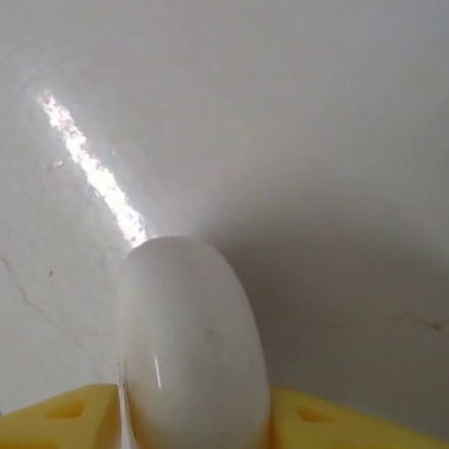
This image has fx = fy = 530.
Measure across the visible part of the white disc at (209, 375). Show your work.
Physical size ≈ 2.3 cm
Edge pixels: (123, 390), (265, 366)
Size in the image = √((265 − 123)² + (390 − 366)²) = 144 px
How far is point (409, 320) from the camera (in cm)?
9.6
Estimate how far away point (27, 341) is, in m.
0.148
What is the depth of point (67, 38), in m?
0.126
